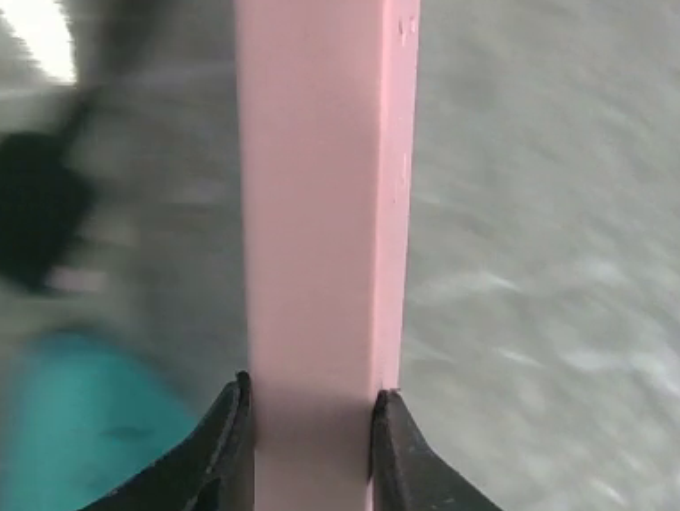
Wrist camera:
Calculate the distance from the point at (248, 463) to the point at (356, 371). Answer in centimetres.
Roughly 3.1 cm

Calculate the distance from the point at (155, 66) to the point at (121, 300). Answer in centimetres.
Roughly 6.9 cm

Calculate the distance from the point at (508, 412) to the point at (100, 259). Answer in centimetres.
Roughly 19.2 cm

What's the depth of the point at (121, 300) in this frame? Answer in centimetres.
Roughly 21.4 cm

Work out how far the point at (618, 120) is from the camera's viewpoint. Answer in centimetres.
Roughly 30.3 cm

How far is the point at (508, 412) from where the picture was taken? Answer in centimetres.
Roughly 30.9 cm

